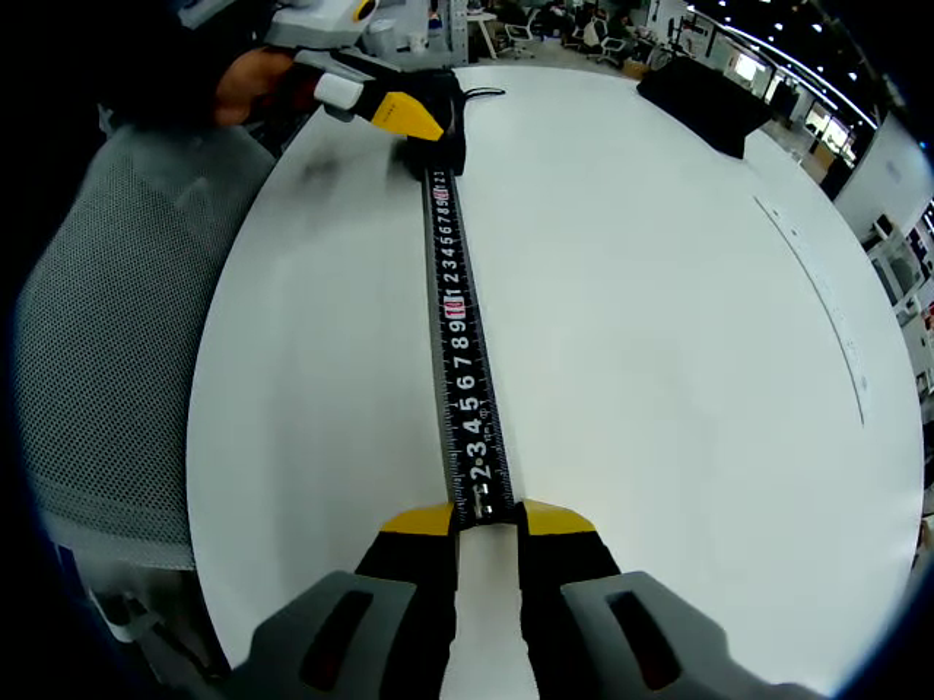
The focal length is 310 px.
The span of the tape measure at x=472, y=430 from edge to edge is 1.0 inches.
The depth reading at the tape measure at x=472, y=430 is 5.1 inches.
